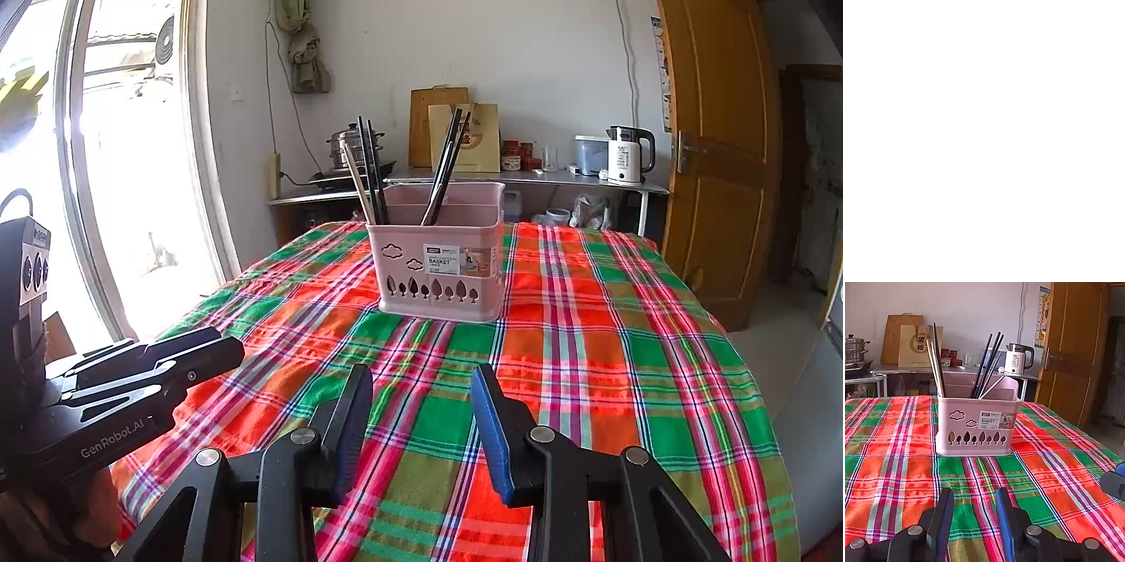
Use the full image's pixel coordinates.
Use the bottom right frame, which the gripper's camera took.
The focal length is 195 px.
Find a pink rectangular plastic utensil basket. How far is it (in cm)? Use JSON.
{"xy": [977, 428], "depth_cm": 34.3}
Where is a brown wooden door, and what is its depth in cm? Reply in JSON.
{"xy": [1073, 338], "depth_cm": 131.6}
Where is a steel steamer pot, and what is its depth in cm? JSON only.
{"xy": [851, 350], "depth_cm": 105.1}
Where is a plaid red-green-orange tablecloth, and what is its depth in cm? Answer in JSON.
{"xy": [859, 474], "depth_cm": 27.1}
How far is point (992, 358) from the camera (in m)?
0.333
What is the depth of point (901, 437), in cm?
38.6
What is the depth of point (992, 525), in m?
0.226
